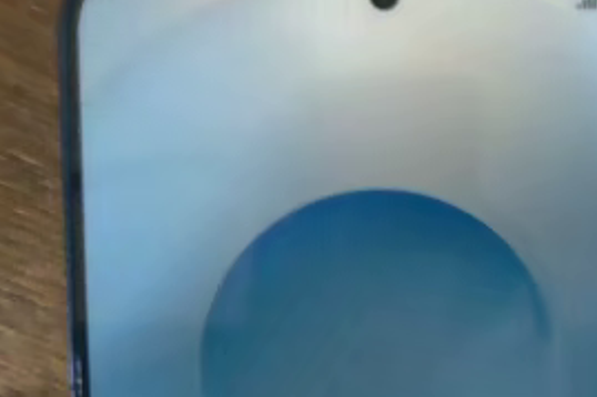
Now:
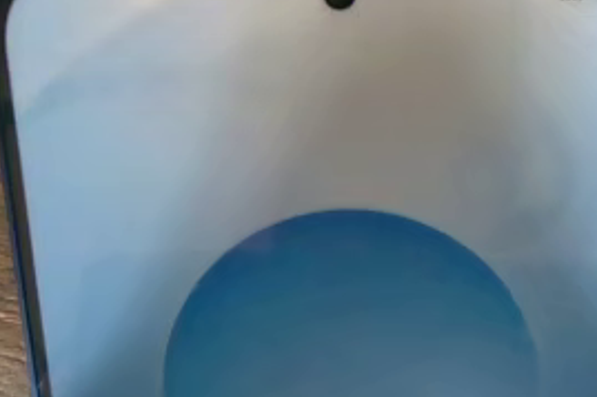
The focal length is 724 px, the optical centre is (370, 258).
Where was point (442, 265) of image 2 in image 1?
moved
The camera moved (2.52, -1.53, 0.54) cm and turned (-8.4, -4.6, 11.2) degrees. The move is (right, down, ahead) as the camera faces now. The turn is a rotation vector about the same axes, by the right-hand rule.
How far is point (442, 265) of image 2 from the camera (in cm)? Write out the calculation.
Match in image 1: it moved, so can't triangulate
Estimated depth ≈ 7.8 cm
